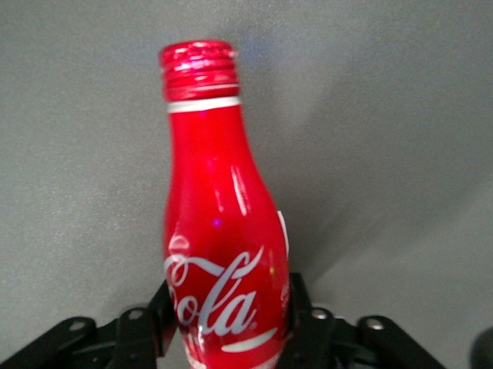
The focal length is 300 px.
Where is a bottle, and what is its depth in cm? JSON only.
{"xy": [225, 238], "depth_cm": 10.8}
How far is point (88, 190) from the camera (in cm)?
14.4
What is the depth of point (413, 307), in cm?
17.0
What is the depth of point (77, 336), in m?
0.096
